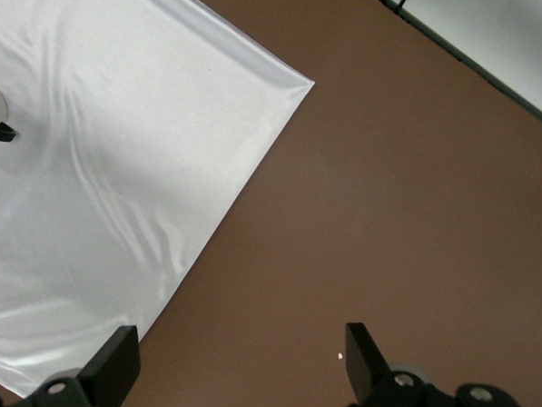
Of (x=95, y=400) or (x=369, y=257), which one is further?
(x=369, y=257)

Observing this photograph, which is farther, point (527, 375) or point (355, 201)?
point (527, 375)

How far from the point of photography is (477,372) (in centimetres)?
62.3

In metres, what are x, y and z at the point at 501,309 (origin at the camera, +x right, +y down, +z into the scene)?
(0.404, 0.185, 0.616)

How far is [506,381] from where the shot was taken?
0.627 meters

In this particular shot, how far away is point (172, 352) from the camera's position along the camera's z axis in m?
0.588

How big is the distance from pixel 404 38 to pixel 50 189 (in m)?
0.620

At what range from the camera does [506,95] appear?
0.586 m

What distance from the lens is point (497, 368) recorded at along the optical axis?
62.4 centimetres

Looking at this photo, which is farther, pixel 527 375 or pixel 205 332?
pixel 527 375

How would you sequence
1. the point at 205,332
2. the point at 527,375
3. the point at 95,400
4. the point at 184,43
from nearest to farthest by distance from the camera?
the point at 95,400, the point at 184,43, the point at 205,332, the point at 527,375

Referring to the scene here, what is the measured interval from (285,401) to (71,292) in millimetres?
405

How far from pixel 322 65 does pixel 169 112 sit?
0.256m

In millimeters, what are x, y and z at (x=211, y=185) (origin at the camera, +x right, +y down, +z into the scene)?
(-97, -29, 568)

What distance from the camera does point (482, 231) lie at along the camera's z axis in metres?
0.602

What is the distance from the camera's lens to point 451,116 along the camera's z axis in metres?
0.583

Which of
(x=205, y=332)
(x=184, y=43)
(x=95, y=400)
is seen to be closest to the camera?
(x=95, y=400)

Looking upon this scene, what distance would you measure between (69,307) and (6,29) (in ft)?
1.463

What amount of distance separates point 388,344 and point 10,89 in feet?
2.438

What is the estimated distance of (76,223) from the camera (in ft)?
1.835

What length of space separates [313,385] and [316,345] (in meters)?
0.072

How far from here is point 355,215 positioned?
0.587 meters

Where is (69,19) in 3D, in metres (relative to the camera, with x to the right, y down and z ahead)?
(-0.311, -0.284, 0.532)
